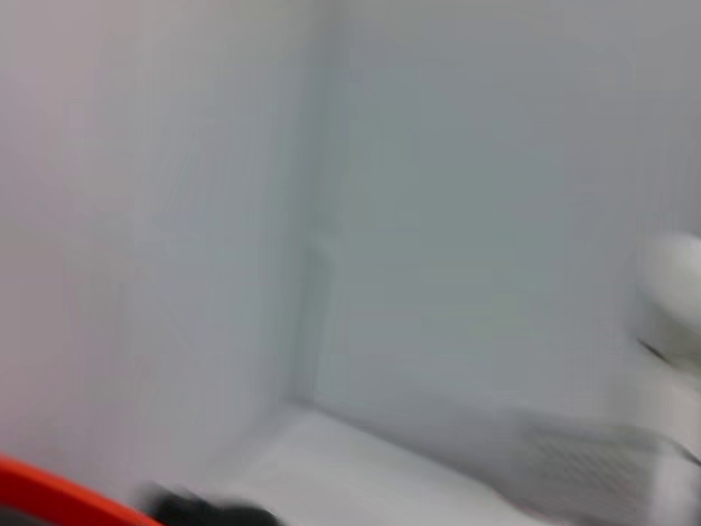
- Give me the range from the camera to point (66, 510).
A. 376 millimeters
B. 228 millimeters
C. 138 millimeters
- A.
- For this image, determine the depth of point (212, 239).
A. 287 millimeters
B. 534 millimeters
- B.
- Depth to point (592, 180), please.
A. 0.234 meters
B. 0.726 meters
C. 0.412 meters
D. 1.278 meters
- B.
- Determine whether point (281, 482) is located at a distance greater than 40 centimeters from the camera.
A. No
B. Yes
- B.
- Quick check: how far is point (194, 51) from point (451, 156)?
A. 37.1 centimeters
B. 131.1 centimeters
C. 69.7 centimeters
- A.
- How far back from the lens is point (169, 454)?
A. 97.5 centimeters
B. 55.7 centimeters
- B.
